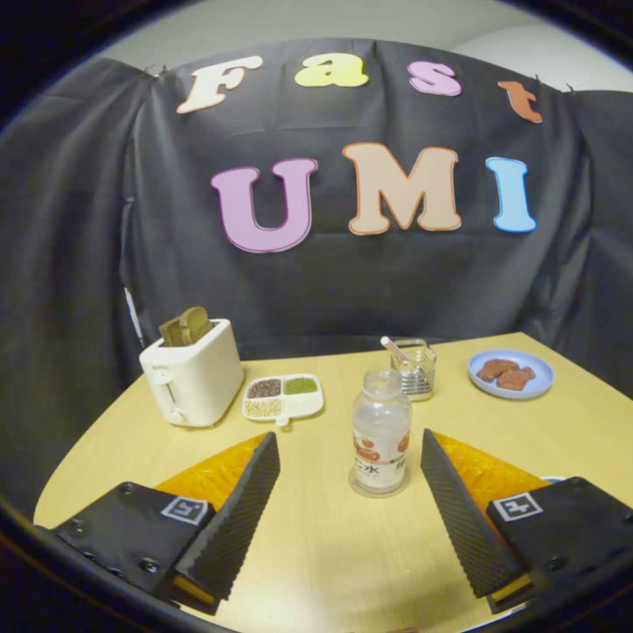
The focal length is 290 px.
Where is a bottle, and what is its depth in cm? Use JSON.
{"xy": [381, 432], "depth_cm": 25.8}
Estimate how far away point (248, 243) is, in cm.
73.4
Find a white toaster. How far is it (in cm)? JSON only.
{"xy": [192, 379], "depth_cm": 40.7}
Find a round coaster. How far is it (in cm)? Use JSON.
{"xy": [356, 487], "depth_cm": 32.2}
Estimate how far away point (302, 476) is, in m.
0.347
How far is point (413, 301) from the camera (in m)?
0.841
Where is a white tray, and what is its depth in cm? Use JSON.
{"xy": [314, 406], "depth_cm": 50.6}
